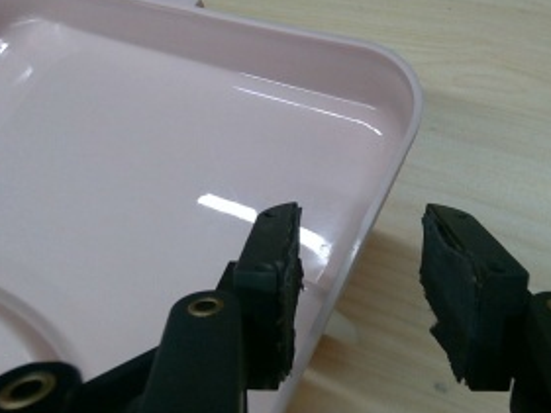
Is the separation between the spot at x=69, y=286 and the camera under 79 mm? no
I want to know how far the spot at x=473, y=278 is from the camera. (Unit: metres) 0.070
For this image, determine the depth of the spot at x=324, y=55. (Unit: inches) 5.6
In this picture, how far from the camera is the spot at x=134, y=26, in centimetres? 18.6
